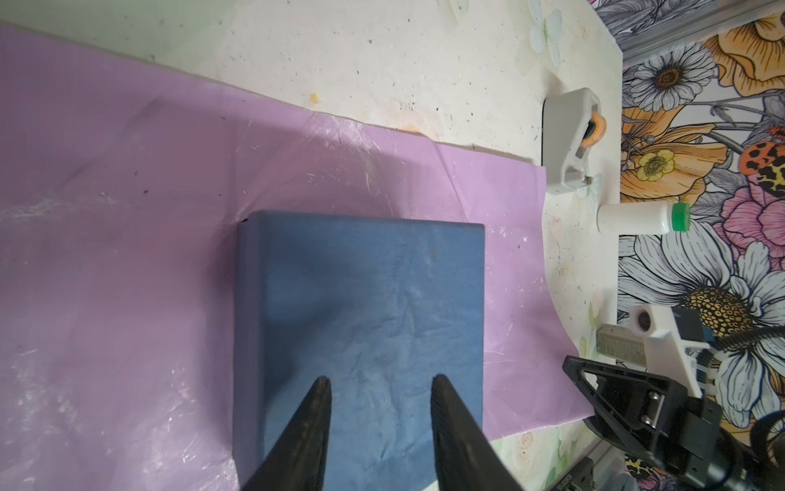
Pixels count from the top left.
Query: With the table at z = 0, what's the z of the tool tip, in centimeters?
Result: 10.1
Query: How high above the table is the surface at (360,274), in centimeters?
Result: 7.5
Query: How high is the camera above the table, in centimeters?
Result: 17.8
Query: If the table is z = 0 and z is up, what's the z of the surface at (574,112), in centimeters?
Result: 3.8
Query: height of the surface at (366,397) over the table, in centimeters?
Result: 7.5
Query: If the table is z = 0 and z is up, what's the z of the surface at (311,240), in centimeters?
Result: 7.5
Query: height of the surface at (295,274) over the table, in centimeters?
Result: 7.5
